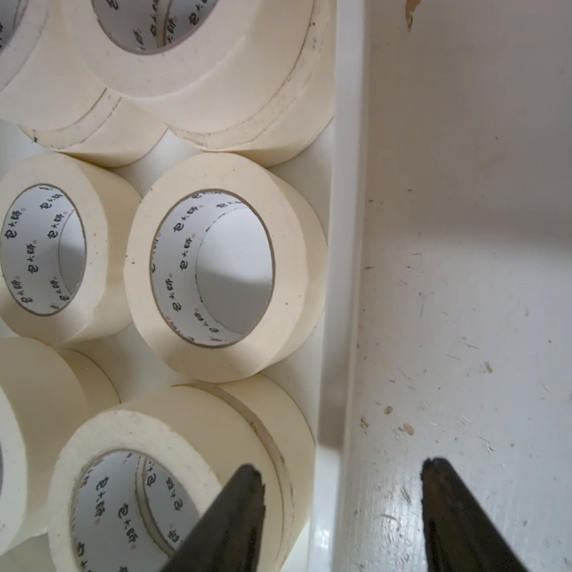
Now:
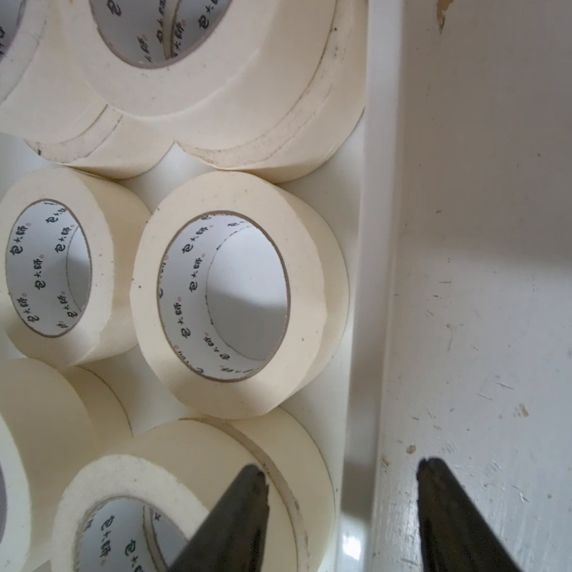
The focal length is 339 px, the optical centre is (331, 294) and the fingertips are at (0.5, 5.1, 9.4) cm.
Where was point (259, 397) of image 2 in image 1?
[246, 359]
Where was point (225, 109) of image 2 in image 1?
[215, 91]
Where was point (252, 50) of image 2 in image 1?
[239, 37]
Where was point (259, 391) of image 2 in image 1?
[247, 354]
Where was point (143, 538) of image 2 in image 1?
[135, 502]
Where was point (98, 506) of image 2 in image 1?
[94, 461]
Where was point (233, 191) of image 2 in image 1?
[222, 170]
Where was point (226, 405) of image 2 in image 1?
[215, 369]
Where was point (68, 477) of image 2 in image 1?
[64, 438]
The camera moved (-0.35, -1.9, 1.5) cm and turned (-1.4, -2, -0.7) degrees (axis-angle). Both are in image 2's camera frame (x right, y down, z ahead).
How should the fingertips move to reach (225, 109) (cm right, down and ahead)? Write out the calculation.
Same point in image 1: (215, 91)
Lens distortion: small, but non-square pixels can throw off triangulation
Depth ≈ 12.6 cm
Right of the camera ≈ -4.0 cm
Down from the camera ≈ -6.4 cm
From the fingertips = (right, down, depth) - fingertips = (-4.0, -6.4, 12.6) - (0.5, 5.1, 9.4) = (-4.5, -11.5, 3.2) cm
Between the fingers? no
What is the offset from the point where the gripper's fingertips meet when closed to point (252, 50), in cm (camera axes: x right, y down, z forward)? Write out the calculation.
Same point in image 1: (239, 37)
Lens distortion: small, but non-square pixels can throw off triangulation
Depth ≈ 11.3 cm
Right of the camera ≈ -2.7 cm
Down from the camera ≈ -7.6 cm
From the fingertips = (right, down, depth) - fingertips = (-2.7, -7.6, 11.3) - (0.5, 5.1, 9.4) = (-3.2, -12.7, 1.9) cm
Between the fingers? no
